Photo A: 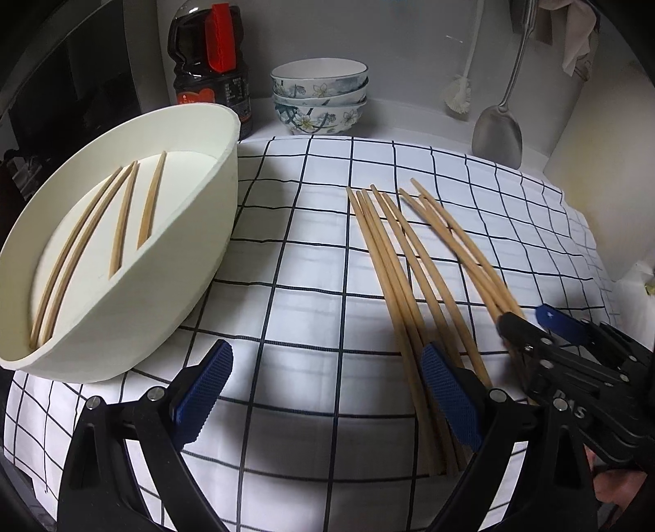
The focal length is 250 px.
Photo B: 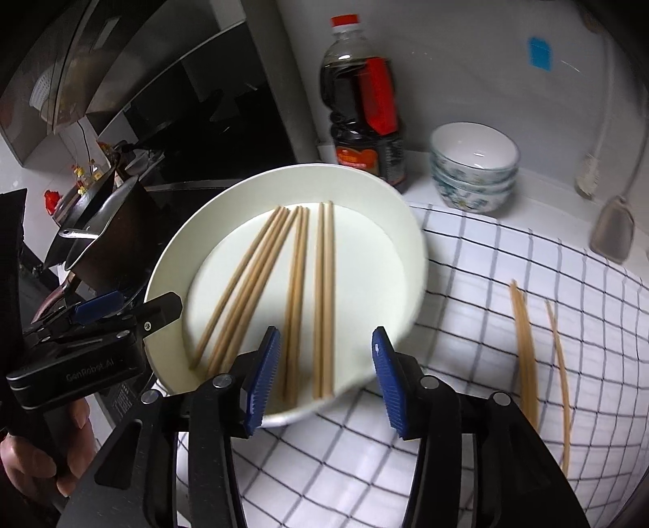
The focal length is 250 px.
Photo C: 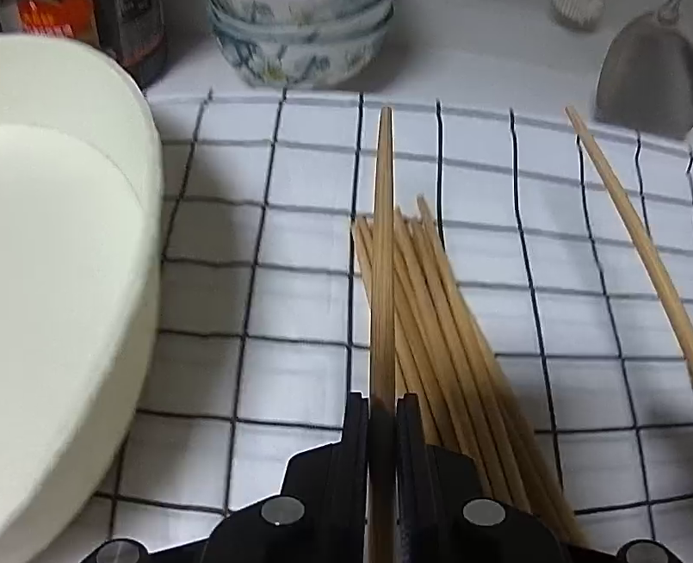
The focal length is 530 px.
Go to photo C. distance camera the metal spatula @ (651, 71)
302 mm, roughly.
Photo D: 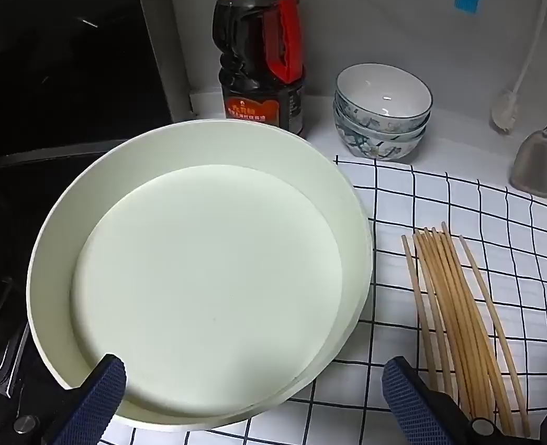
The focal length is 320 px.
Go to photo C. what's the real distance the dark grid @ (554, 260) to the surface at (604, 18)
The distance is about 238 mm.
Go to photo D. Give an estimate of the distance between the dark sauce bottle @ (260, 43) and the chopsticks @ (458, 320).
approx 336 mm
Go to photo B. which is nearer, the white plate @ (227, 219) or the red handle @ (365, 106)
Should be the red handle.
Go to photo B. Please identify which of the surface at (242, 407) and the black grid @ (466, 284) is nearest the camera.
Should be the surface at (242, 407).
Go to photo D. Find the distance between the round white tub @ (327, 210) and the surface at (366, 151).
Somewhere around 113 mm.
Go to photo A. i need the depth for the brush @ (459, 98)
Approximately 274 mm.
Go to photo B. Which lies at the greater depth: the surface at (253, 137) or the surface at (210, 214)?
My answer is the surface at (253, 137).
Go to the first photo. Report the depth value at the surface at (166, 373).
Approximately 124 mm.
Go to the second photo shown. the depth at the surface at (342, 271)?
Roughly 257 mm from the viewpoint.
